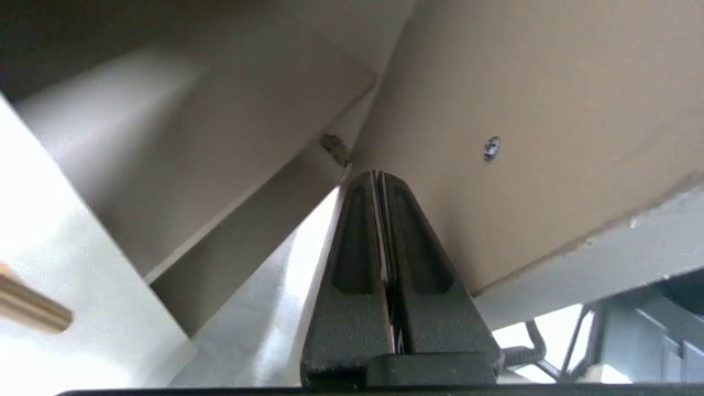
Find the depth of the point at [194, 380]. [m]

0.609

Say how far the point at [282, 345] is from the point at [194, 380]. [m]

0.156

Guess how far the point at [282, 345] is from the lens. [m]

0.670

Estimate the distance between the camera and the point at [275, 345]. [m]

0.672

